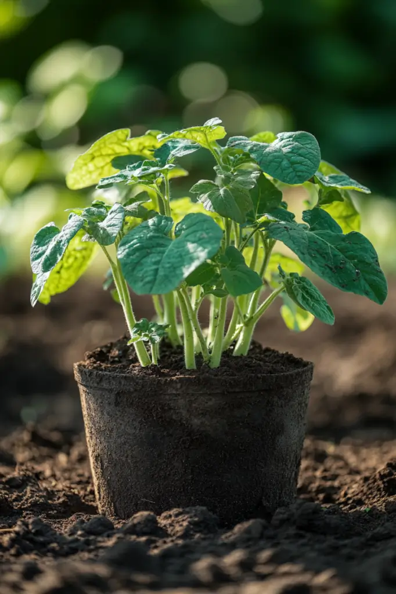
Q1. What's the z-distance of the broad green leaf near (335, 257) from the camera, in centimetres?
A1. 60.6cm from the camera.

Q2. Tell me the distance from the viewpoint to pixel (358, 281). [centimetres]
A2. I'd say 60.1cm.

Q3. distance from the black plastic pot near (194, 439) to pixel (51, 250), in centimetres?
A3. Close to 14.3cm.

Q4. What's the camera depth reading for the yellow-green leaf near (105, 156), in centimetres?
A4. Somewhere near 69.2cm.

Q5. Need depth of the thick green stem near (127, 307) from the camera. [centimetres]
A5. Estimated at 65.7cm.

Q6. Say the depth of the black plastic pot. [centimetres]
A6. Approximately 62.6cm.

